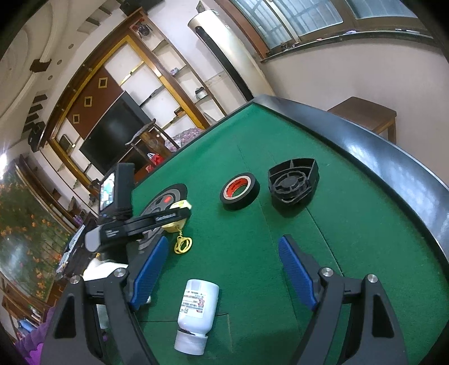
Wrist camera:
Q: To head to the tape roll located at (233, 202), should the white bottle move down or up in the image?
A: up
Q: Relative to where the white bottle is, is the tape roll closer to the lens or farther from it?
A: farther
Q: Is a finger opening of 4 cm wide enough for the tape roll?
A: no
